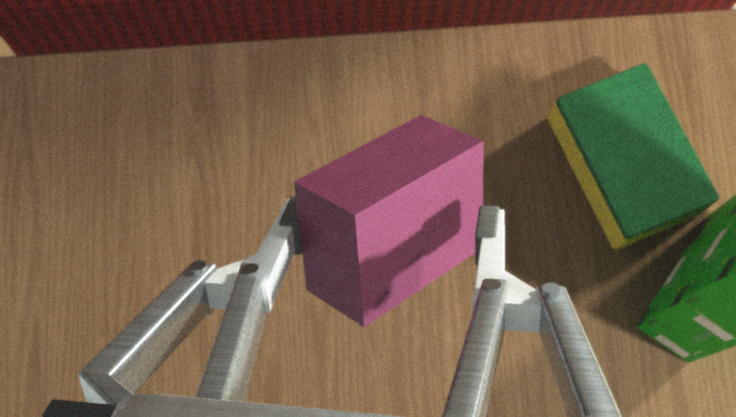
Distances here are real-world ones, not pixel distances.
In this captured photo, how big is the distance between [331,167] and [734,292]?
0.899 ft

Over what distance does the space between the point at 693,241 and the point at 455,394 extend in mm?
443

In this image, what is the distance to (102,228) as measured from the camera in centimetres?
62.9

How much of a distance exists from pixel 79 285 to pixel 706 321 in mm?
384

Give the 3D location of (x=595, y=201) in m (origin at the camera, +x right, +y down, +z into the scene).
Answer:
(0.148, -0.004, 0.621)

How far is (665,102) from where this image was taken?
0.62 meters

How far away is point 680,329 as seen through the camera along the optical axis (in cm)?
56.3

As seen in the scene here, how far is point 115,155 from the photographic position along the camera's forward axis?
0.64m

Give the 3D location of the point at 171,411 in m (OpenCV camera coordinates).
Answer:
(-0.040, 0.041, 0.194)

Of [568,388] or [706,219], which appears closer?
[568,388]

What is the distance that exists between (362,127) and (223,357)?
0.43 meters

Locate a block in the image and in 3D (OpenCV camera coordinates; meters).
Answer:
(390, 216), at (0.006, 0.002, 0.269)

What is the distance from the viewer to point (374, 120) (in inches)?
25.60

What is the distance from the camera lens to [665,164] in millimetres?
605

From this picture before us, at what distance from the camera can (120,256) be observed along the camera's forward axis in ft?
2.05

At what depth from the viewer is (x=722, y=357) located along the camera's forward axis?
1.991 ft

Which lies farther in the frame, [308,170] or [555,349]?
[308,170]

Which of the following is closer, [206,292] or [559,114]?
[206,292]
